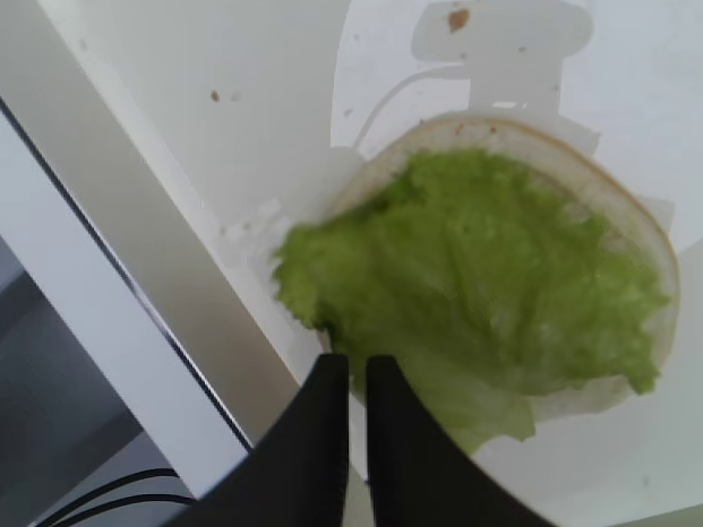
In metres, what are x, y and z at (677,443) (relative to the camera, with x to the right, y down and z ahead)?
(0.091, 0.050, 0.155)

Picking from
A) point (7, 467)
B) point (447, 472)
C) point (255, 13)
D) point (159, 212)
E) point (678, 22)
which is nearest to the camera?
point (447, 472)

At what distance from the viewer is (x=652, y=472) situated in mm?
161

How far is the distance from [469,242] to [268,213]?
64mm

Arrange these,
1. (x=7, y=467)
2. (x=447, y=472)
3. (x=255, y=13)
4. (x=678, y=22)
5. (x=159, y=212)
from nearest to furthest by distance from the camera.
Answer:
1. (x=447, y=472)
2. (x=678, y=22)
3. (x=255, y=13)
4. (x=159, y=212)
5. (x=7, y=467)

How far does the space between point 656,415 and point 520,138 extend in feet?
0.291

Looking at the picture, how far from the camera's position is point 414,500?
0.069 m

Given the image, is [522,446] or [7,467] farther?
[7,467]

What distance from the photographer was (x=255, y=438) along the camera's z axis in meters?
0.166

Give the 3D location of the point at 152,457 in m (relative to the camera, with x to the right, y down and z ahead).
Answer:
(-0.133, 0.130, 0.378)

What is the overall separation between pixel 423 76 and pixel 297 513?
0.345ft

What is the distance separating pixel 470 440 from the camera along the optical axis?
14.8cm

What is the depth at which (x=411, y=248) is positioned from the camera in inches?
4.97

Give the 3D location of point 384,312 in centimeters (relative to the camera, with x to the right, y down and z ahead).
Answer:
(0.8, 1.2, 13.2)

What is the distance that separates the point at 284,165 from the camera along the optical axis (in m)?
0.153

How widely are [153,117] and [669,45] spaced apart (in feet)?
0.433

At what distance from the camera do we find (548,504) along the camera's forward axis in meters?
0.174

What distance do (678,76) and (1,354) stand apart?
37.0 centimetres

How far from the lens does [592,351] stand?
0.124 m

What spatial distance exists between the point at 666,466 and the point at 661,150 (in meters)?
0.091

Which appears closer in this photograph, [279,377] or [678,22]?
[678,22]

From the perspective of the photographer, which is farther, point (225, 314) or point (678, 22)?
point (225, 314)

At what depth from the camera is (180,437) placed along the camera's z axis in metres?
0.207
